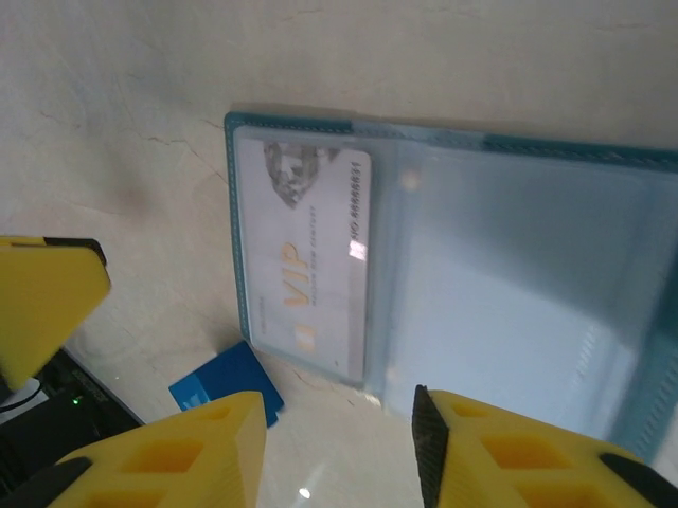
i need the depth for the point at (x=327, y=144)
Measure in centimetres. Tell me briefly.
The scene depth at the point at (x=327, y=144) is 13.1 centimetres.
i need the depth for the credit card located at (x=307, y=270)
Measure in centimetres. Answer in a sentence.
The scene depth at the credit card located at (x=307, y=270) is 15.3 centimetres.
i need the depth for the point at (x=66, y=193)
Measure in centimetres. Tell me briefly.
The scene depth at the point at (x=66, y=193) is 27.1 centimetres.
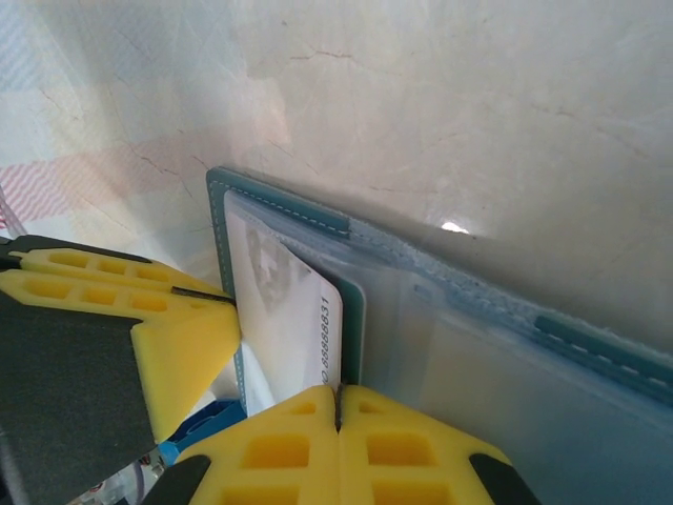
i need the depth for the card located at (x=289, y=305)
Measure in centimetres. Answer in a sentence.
The scene depth at the card located at (x=289, y=305) is 10.2 centimetres.
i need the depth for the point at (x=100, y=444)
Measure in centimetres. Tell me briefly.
The scene depth at the point at (x=100, y=444) is 10.3 centimetres.
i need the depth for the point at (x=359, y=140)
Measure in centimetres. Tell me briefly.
The scene depth at the point at (x=359, y=140) is 8.3 centimetres.
